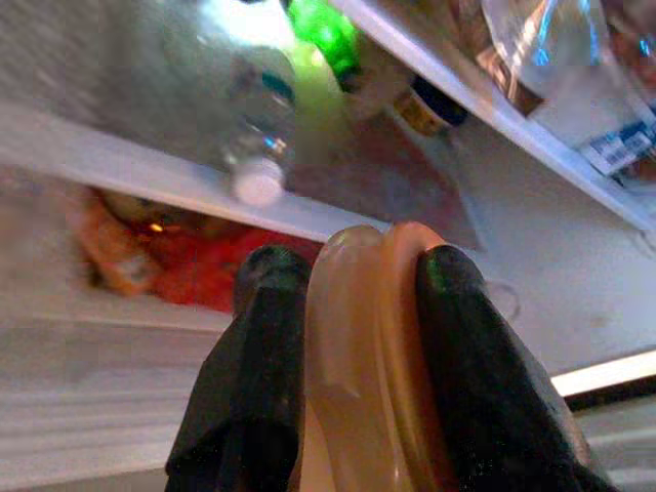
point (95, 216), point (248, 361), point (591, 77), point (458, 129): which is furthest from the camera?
point (458, 129)

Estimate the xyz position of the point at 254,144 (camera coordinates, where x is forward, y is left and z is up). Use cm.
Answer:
(27.5, 5.1, 6.6)

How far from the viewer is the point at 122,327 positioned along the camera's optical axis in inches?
16.46

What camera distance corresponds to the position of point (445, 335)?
6.8 cm

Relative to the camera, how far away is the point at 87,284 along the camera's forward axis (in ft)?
1.280

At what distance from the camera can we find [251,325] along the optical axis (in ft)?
0.226

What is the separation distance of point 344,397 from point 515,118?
8.35 inches

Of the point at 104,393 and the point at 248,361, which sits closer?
the point at 248,361

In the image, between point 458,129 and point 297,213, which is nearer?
point 297,213

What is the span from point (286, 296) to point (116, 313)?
15.40 inches

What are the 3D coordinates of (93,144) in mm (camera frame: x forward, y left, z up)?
(229, 131, 56)

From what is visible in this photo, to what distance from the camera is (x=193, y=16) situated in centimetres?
34.7

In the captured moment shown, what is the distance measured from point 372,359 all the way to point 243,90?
262mm

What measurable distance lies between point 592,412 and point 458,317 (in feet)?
1.473

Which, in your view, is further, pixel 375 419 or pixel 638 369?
pixel 638 369

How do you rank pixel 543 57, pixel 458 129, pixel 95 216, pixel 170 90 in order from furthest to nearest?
pixel 458 129 → pixel 95 216 → pixel 170 90 → pixel 543 57

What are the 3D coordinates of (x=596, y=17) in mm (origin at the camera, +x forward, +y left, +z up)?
(182, -115, 99)

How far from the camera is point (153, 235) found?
16.30 inches

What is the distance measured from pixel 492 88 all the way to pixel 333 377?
0.194 metres

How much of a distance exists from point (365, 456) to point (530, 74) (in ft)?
0.597

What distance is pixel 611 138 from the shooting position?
0.983 ft

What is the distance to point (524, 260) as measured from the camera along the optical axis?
1.627 feet

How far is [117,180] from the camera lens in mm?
229
